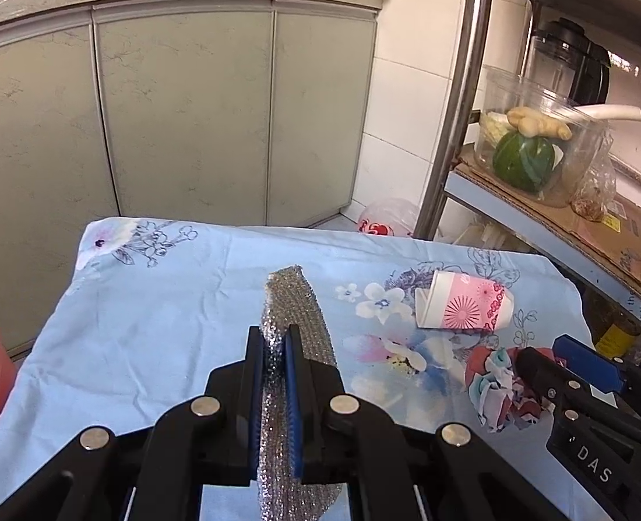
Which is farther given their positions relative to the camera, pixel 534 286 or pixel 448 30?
pixel 448 30

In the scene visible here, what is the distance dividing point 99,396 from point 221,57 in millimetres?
670

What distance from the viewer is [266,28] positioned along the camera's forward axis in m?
0.662

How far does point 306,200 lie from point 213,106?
1.517ft

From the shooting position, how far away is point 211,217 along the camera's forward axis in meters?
0.854

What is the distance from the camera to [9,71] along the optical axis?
347 mm

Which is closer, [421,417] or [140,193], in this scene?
[421,417]

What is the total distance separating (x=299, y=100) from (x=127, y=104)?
1.442 ft

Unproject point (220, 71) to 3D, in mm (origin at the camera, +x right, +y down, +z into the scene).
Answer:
(-198, -391, 650)

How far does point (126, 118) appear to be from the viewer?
22.13 inches

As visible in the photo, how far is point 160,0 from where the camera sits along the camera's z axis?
0.470 m

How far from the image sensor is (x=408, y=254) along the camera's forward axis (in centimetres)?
35.9

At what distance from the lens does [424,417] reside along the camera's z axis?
0.238 meters

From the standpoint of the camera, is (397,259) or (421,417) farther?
(397,259)

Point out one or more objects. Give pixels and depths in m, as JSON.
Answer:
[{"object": "blue floral tablecloth", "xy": [160, 306], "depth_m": 0.278}, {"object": "metal shelf rack", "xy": [530, 224], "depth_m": 0.449}]

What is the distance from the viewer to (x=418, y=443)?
75 millimetres

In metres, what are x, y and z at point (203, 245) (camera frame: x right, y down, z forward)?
(-0.112, -0.014, 0.333)

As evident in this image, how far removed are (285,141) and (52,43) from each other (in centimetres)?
61.5
